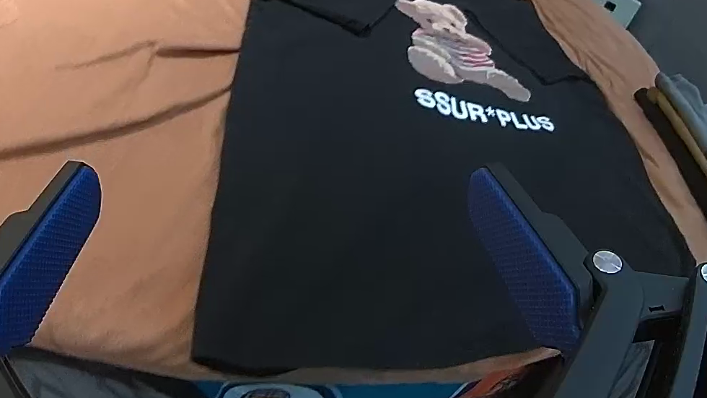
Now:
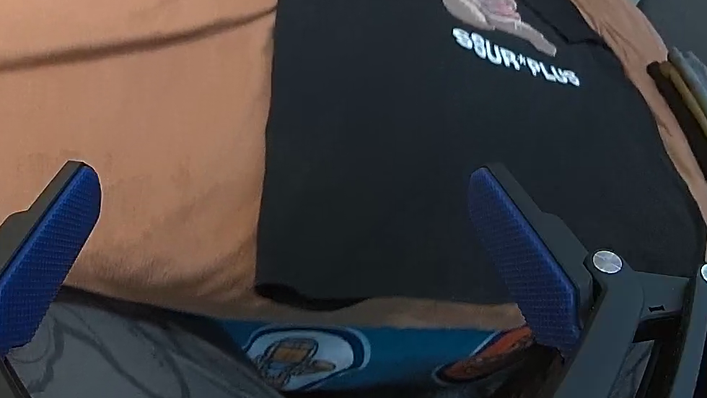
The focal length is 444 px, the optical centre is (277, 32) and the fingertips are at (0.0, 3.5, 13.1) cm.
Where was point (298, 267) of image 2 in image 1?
[238, 341]
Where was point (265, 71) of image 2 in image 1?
[215, 153]
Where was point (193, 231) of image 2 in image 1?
[141, 307]
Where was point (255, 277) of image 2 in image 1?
[191, 350]
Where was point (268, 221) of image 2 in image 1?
[210, 300]
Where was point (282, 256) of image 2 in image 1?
[223, 331]
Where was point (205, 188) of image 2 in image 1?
[153, 269]
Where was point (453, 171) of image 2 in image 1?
[416, 233]
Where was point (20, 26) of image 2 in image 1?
out of view
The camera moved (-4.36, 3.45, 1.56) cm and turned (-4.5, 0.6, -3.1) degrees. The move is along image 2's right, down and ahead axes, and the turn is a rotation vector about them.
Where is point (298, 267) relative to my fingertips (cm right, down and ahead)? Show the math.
Match in image 1: (238, 341)
Lens distortion: too large to triangulate
Estimated depth ~ 18.9 cm
Right of the camera ~ 1.0 cm
Down from the camera ~ 11.1 cm
From the fingertips = (right, down, depth) - fingertips = (1.0, 11.1, 18.9) - (0.0, 3.5, 13.1) = (1.0, 7.6, 5.8) cm
Between the fingers? no
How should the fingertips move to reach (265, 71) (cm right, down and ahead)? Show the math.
Match in image 1: (215, 153)
Lens distortion: small
With the camera's turn undone = (215, 153) rotated by (4.5, -0.6, 3.1) degrees = (206, 113)
Disparity in x = 206 - 265 = -59 px
Pixels from centre = 206 - 277 = -71 px
Depth = (focal length * move right - pixels from centre * move ahead) / disparity = (444 * (-4.36) - (-71) * 1.56) / (-59) = (-1935.84 - (-110.76)) / (-59) = -1825.08 / (-59) = 30.9 cm
Right of the camera = (x - centre x) * depth / focal length = (265 - 277) * 30.9 / 444 = -0.8 cm
Down from the camera = (y - centre y) * depth / focal length = (71 - 32) * 30.9 / 444 = 2.7 cm
From the fingertips = (right, down, depth) - fingertips = (-0.8, 2.7, 30.9) - (0.0, 3.5, 13.1) = (-0.8, -0.8, 17.8) cm
Between the fingers? no
